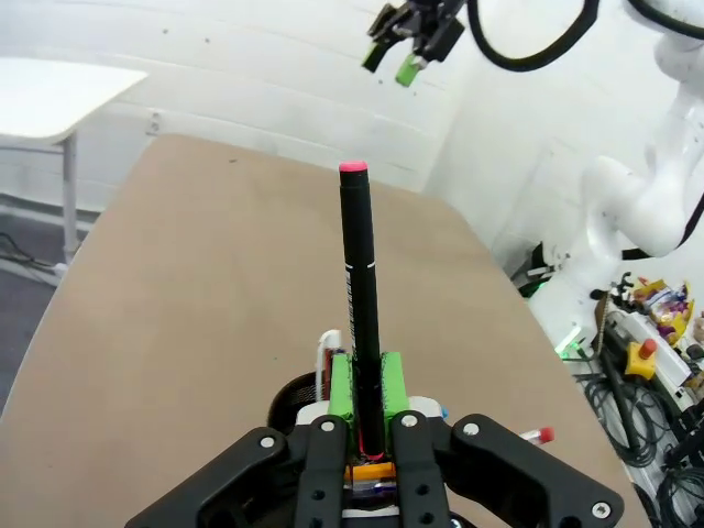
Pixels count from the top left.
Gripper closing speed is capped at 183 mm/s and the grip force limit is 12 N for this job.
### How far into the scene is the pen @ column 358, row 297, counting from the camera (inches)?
5.0

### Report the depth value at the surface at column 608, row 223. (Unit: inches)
24.3

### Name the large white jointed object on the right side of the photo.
It is a robot arm.

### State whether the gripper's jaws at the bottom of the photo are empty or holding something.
The jaws are holding a black marker.

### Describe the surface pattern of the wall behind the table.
The wall is white-painted block with faint horizontal lines and a few dark spots.

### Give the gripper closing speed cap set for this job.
The gripper closing speed is capped at 183 mm/s.

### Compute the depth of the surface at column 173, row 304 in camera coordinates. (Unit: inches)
13.1

